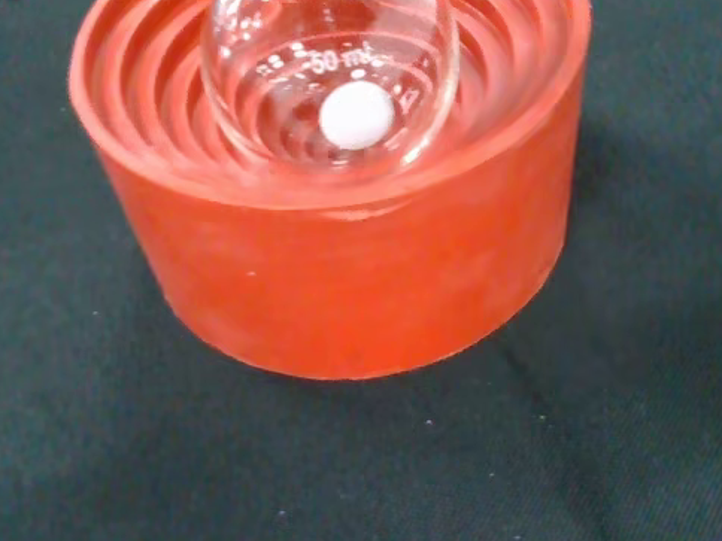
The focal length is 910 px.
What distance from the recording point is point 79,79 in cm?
16.3

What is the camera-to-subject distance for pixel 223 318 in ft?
0.56

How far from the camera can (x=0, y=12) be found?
27.1 centimetres

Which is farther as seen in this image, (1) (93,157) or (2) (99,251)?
(1) (93,157)

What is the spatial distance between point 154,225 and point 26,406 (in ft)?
0.17

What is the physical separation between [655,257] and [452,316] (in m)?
0.05

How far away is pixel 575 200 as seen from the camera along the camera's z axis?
0.658ft

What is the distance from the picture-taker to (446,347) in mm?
176

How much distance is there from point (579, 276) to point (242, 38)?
8.3 cm

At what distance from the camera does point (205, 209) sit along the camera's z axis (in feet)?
0.48

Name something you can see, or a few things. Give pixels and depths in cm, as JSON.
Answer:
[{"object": "small white pellet", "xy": [357, 114], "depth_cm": 15.6}, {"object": "red ribbed stand", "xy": [336, 233], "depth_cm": 14.5}, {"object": "round-bottom flask", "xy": [333, 54], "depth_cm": 15.6}]

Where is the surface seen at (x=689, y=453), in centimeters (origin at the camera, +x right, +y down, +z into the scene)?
(5.7, 3.2, 16.0)

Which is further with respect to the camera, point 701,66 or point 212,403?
point 701,66

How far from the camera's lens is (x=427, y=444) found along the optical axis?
16.7cm

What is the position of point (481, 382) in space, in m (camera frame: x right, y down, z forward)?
(0.023, 0.021, 0.174)

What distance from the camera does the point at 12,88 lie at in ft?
0.81

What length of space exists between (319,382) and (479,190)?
0.05 metres

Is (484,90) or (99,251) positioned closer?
(484,90)
